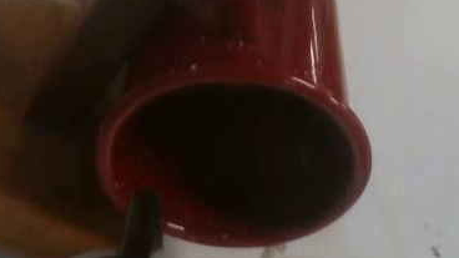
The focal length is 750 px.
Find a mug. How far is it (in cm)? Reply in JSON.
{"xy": [286, 64], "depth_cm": 24.3}
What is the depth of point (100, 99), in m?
0.321
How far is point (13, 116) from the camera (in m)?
0.320
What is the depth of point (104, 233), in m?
0.310
